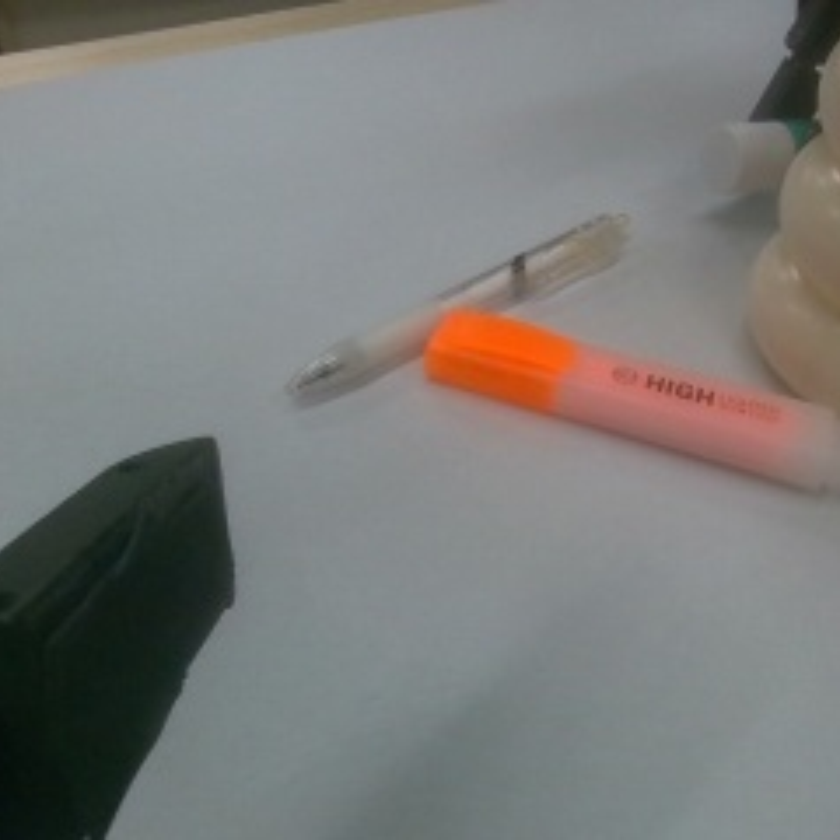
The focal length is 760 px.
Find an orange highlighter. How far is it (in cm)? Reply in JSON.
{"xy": [775, 435], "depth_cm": 20.1}
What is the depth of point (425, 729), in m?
0.155
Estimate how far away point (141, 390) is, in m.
0.215
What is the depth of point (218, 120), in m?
0.334
